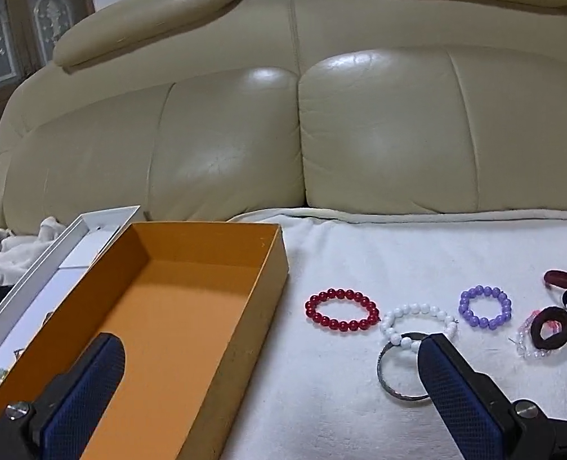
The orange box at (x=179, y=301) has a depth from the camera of 35.7 cm.
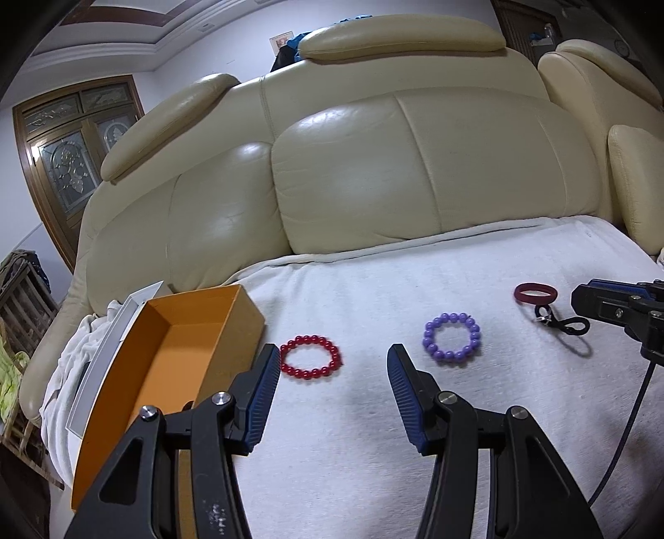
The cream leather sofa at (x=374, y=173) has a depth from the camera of 34.3 cm.
